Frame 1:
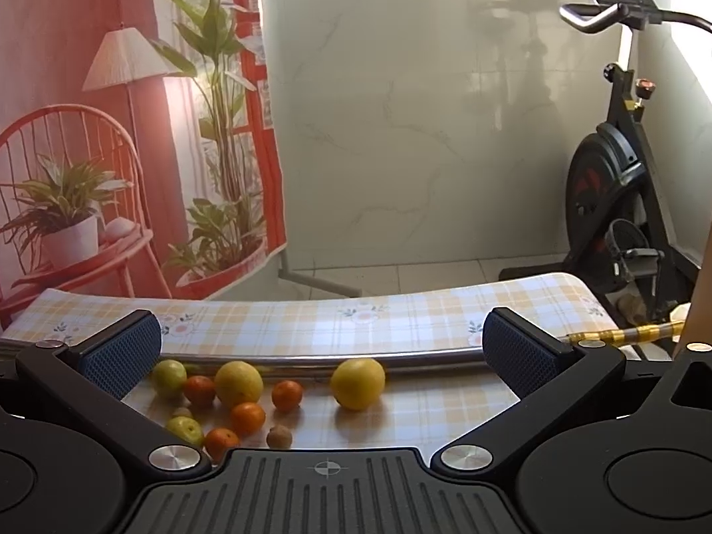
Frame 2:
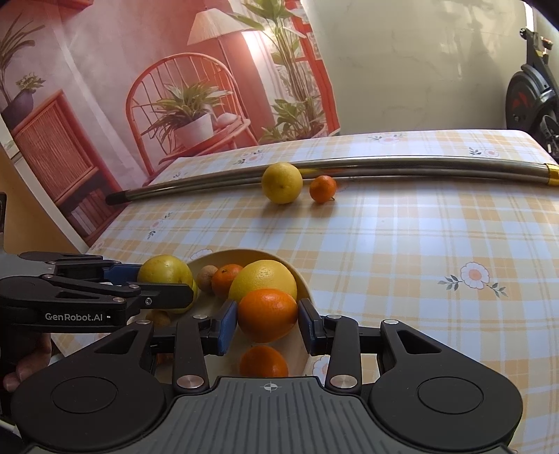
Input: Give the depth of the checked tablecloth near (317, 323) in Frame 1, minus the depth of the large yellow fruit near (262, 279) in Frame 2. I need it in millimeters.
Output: 493mm.
